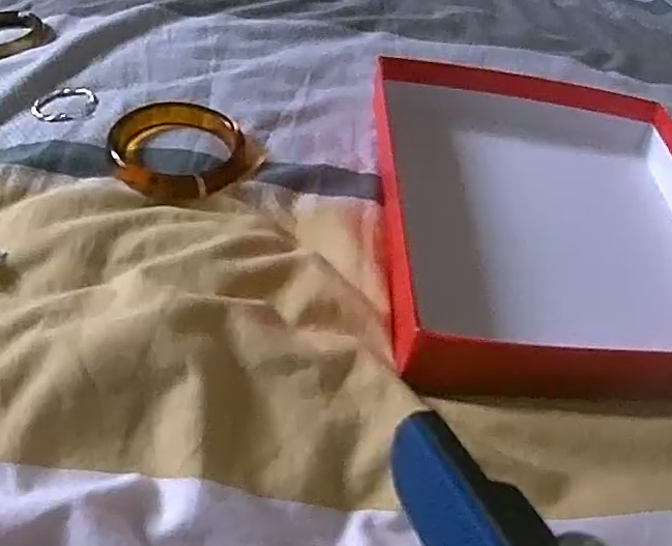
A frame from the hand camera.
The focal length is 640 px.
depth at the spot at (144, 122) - 34.1 cm
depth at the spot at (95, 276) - 26.0 cm
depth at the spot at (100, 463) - 20.4 cm
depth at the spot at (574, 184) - 37.5 cm
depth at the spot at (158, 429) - 21.3 cm
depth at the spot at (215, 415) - 22.0 cm
